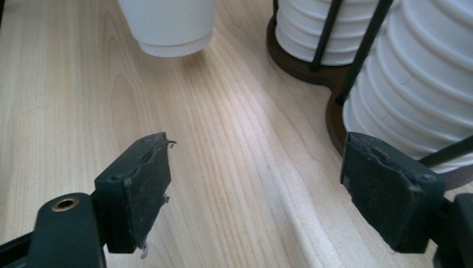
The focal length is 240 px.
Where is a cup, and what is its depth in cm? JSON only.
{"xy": [167, 26], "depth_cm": 16.5}
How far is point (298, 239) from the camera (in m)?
0.155
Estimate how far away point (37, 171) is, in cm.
19.3
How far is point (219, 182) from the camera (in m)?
0.176
